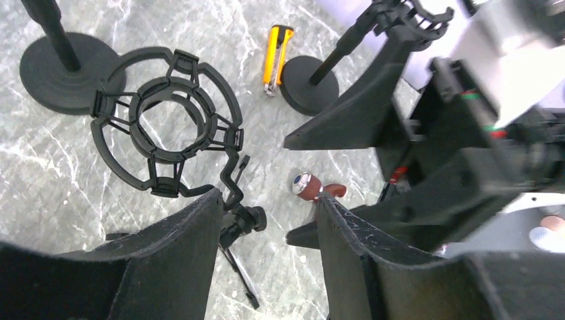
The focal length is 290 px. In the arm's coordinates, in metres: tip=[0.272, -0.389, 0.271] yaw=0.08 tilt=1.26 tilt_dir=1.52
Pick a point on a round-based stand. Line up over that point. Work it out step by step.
Round-based stand: pixel (308, 98)
Going straight down, the gripper lands at: (203, 237)
Gap right in the picture ≈ 0.144 m
Gap up in the picture ≈ 0.226 m
Picture right, in the arm's axes = (cos(yaw), sin(yaw)) = (cos(0.08), sin(0.08)) = (0.997, 0.080)
Picture up, in the arm's axes = (-sin(yaw), cos(yaw)) = (-0.080, 0.997)
Move = gap right · picture right + gap up · picture up = 0.144 · (0.997, 0.080) + 0.226 · (-0.080, 0.997) = (0.125, 0.237) m
New position = tip + move = (0.272, -0.389) + (0.125, 0.237) = (0.397, -0.152) m
Length of the move = √(0.125² + 0.237²) = 0.268 m
Already lined up (within 0.02 m)? 0.268 ≥ 0.02, so no
